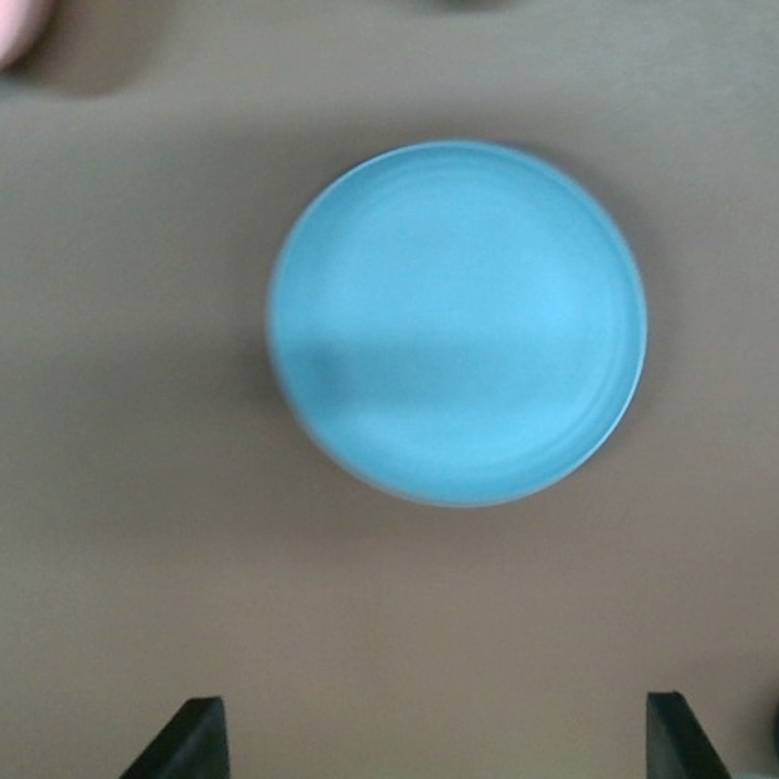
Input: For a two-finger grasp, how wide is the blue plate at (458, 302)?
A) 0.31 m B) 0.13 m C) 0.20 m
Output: C)
